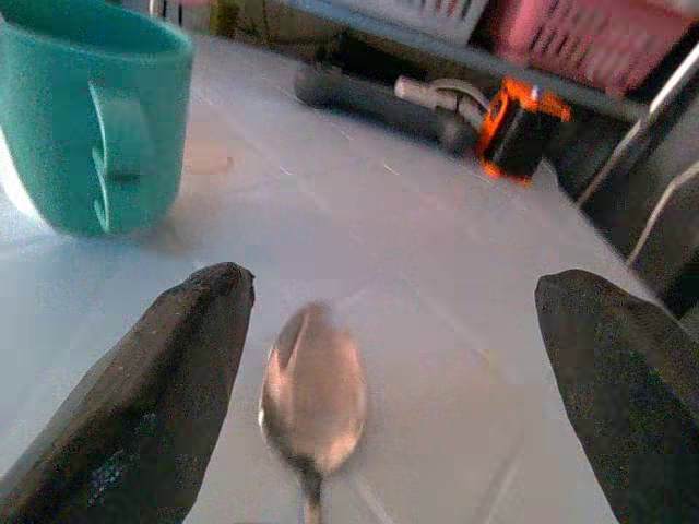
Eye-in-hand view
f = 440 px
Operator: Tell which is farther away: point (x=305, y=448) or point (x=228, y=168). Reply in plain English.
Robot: Point (x=228, y=168) is the more distant one.
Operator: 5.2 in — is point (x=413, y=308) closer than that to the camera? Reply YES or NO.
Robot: NO
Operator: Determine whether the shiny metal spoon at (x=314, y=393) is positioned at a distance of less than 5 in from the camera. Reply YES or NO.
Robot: NO
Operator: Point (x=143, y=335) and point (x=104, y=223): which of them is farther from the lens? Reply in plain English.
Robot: It would be point (x=104, y=223).
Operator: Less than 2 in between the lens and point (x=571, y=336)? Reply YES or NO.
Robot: NO
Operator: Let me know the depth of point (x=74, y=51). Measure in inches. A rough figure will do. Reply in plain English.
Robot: Maybe 6 in.
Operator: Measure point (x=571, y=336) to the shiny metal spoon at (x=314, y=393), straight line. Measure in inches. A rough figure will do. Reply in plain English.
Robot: 4 in or so.
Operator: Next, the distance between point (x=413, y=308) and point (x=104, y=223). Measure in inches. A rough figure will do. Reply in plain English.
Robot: My estimate is 6 in.
